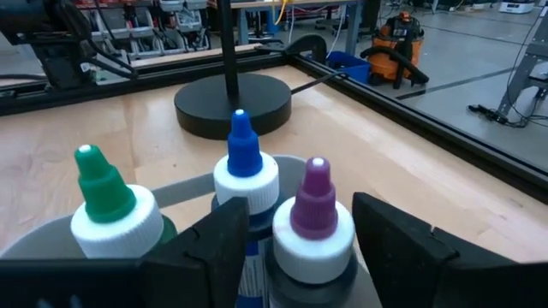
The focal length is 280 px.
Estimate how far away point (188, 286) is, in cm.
5.1
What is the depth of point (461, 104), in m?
2.262
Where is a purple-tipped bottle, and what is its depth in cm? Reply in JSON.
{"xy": [314, 224], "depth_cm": 8.4}
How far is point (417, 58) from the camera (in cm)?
257.8
